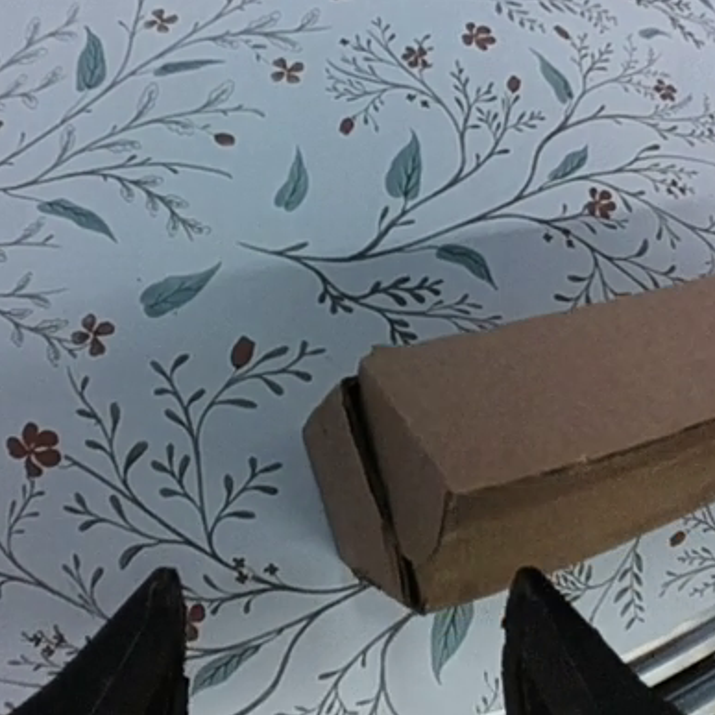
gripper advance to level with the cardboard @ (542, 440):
32 mm
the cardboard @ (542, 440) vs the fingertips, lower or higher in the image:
higher
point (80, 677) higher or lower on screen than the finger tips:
lower
